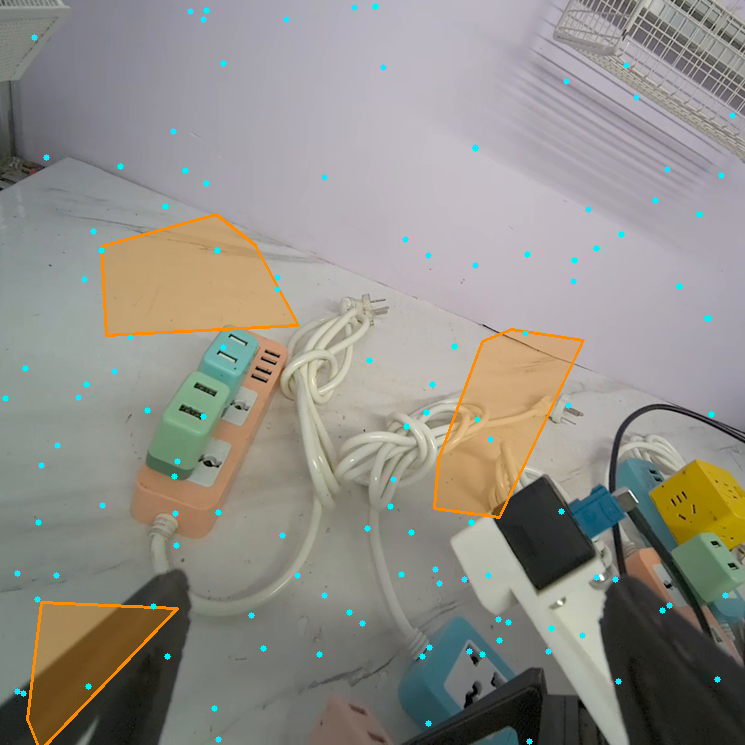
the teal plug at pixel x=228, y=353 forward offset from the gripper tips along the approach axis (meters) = 0.187
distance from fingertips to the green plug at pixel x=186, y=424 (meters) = 0.180
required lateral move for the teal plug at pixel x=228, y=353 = left
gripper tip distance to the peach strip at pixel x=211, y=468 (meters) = 0.211
